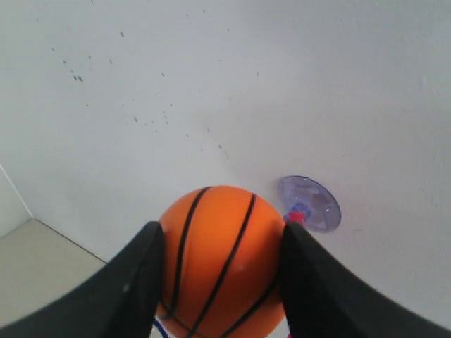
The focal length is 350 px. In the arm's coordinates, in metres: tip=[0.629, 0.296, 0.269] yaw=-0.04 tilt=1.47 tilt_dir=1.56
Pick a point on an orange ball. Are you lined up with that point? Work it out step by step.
Orange ball: pixel (218, 257)
Spot straight below the gripper: (222, 247)
Gap right in the image ≈ 0.000 m
Gap up in the image ≈ -0.012 m
Image right, in the arm's axes = (cos(yaw), sin(yaw)) = (cos(-0.04), sin(-0.04)) = (0.999, -0.040)
Image up, in the arm's axes = (-sin(yaw), cos(yaw)) = (0.040, 0.999)
Move = gap right × image right + gap up × image up = 0.000 × (0.999, -0.040) + (-0.012) × (0.040, 0.999) = (0.000, -0.012) m
Goal = tip + move = (0.629, 0.296) + (0.000, -0.012) = (0.629, 0.284) m
Distance to move = √(0.000² + (-0.012)²) = 0.012 m
Lined up (within 0.02 m)? 0.012 < 0.02, so yes
